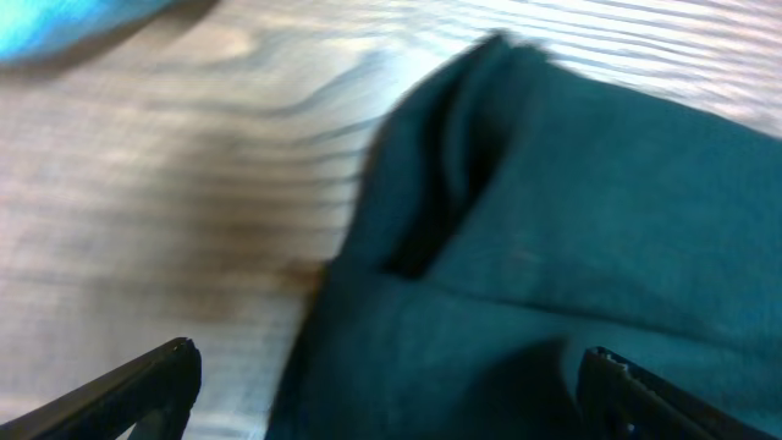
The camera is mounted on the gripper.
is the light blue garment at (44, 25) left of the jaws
Yep
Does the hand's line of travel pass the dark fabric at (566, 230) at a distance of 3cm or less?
Nope
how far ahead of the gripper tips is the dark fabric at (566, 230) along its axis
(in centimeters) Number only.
5
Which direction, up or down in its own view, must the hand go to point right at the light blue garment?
up
